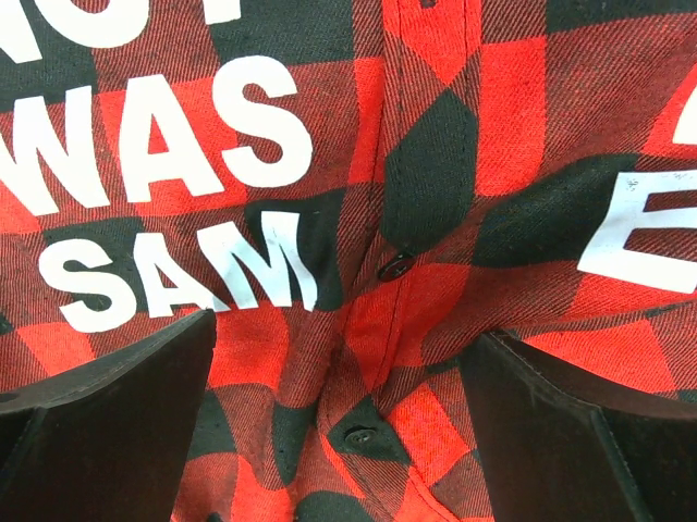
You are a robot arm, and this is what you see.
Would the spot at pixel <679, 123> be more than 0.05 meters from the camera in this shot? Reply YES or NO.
YES
